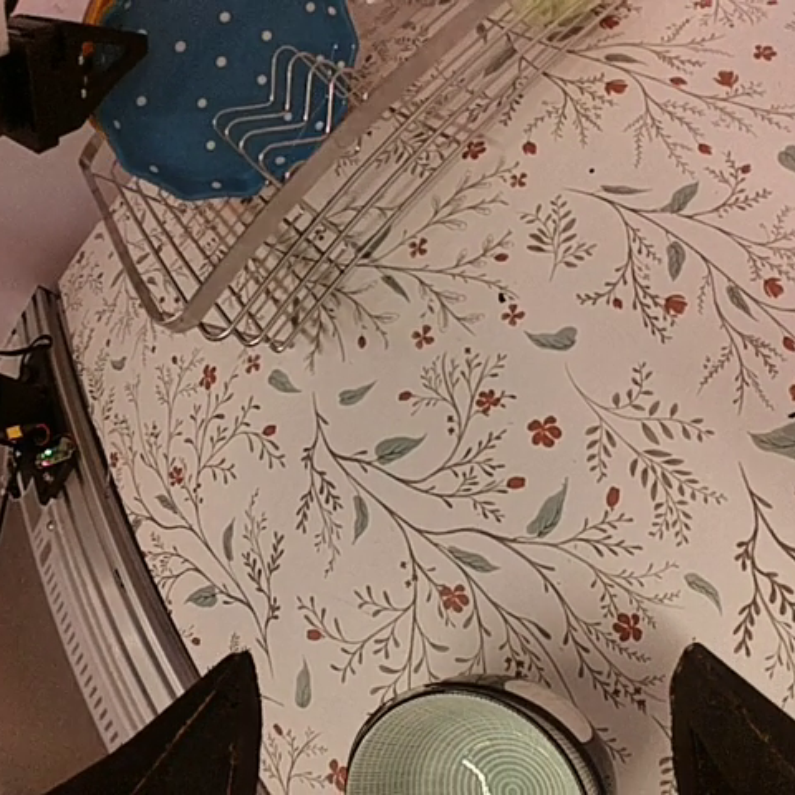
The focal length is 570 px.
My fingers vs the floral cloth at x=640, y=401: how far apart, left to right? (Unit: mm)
Right 89 mm.
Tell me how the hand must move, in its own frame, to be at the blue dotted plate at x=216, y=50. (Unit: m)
Left 0.168 m, up 0.169 m, forward 0.331 m.
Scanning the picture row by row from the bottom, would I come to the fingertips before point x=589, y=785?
No.
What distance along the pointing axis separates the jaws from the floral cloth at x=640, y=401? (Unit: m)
0.176 m.
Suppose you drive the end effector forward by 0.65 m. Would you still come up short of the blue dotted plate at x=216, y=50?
No.
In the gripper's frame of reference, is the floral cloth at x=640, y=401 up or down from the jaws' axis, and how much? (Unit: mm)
Down 29 mm.
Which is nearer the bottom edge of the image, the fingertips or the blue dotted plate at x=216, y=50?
The fingertips.
